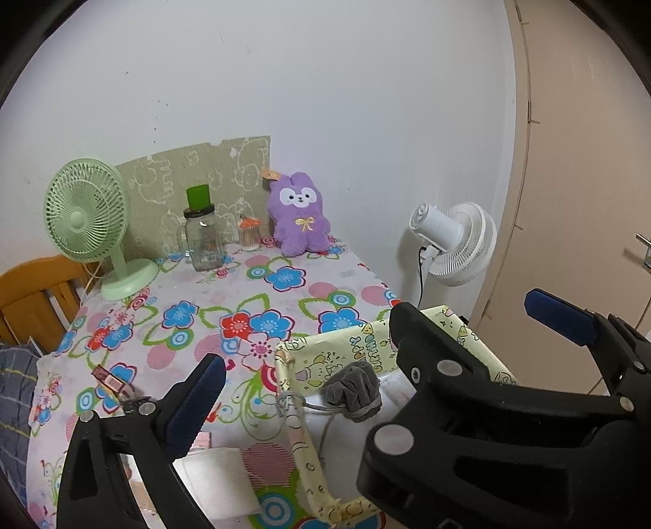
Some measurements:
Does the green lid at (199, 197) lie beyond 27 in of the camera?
no
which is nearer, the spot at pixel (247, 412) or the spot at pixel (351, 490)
spot at pixel (351, 490)
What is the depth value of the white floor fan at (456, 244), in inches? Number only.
27.2
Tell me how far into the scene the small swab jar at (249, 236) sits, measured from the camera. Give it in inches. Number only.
23.0
